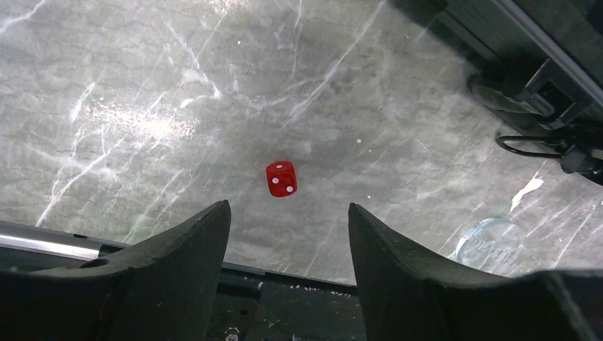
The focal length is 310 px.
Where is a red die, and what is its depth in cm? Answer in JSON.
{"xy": [281, 178], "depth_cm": 19.0}
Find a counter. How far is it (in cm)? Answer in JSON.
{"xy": [142, 106], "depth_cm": 17.5}
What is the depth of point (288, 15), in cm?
16.6
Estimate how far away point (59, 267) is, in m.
0.200
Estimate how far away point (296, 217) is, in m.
0.221
